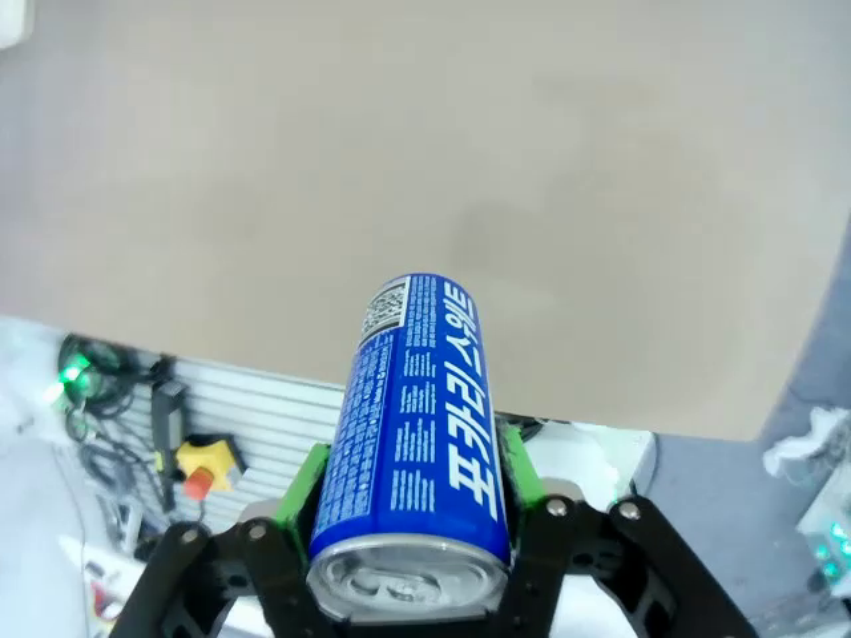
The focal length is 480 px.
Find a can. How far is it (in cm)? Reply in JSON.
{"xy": [408, 541], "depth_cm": 9.0}
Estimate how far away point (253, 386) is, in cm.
63.8
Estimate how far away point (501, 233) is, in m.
0.357
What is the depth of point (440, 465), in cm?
10.8
